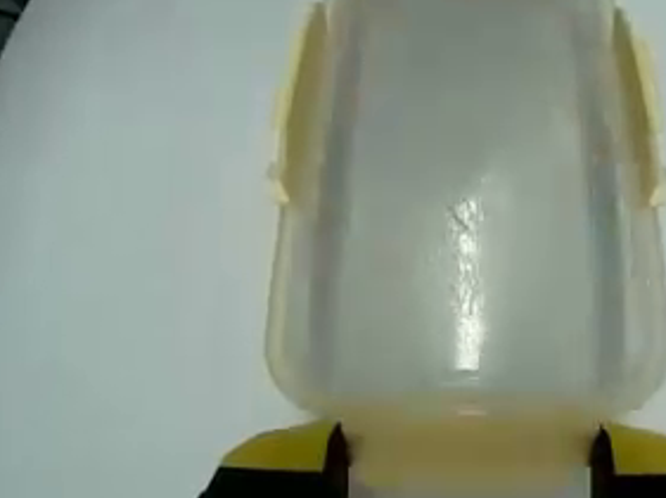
Along the camera's viewing axis, point 335,304 is 15 centimetres out.
Along the camera's viewing axis, point 477,276 is 14 centimetres out.
Along the camera's viewing axis, point 304,420 is 17 centimetres out.
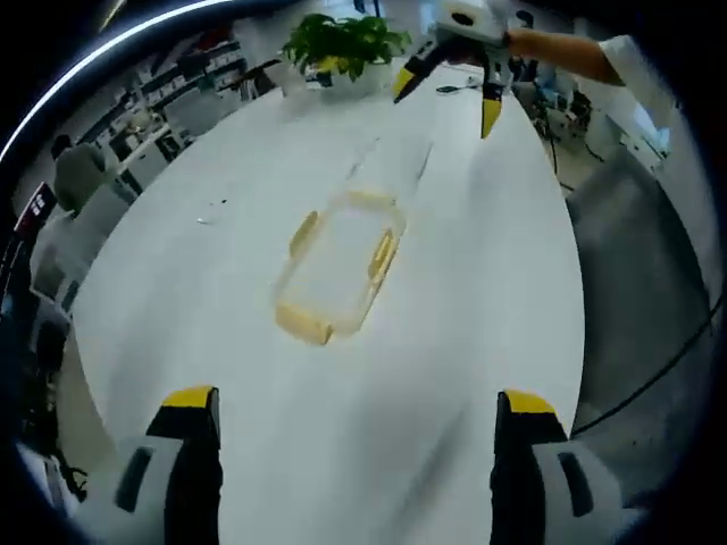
Along the camera's viewing axis, the white table @ 489,307 is 22 centimetres out.
Along the camera's viewing axis, point 327,329 is 23 centimetres out.
Along the camera's viewing axis, point 508,217 is 28 centimetres out.
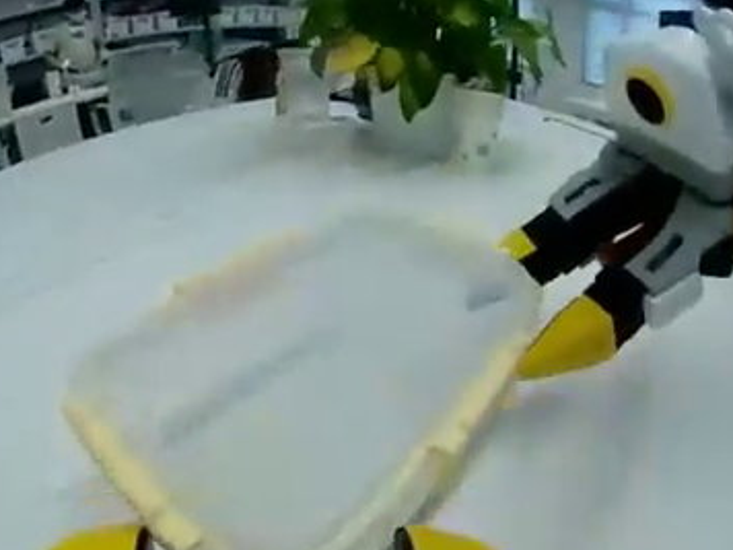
Along the camera's viewing axis, the potted green plant @ 429,46 is 50 centimetres out.
Along the camera's viewing axis, point 565,155 is 79 centimetres out.
Along the camera's viewing axis, point 639,299 is 16 centimetres out.
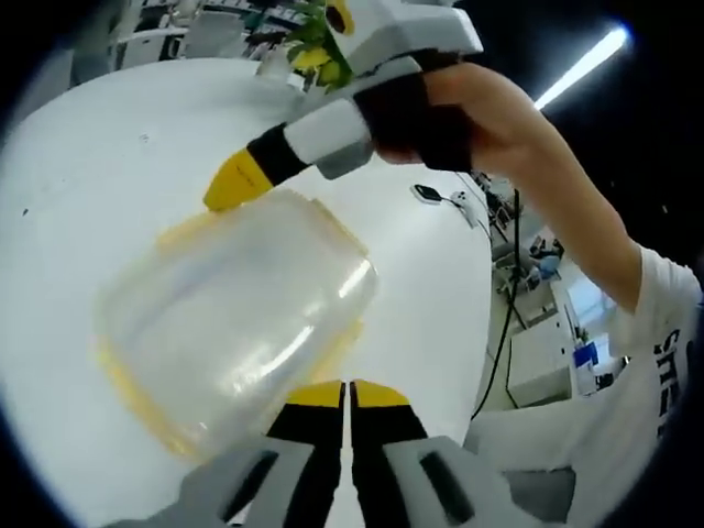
Along the camera's viewing axis, point 462,197 is 63 centimetres out.
Along the camera's viewing axis, point 422,249 is 38 centimetres out.
Along the camera's viewing axis, point 396,385 is 22 centimetres out.
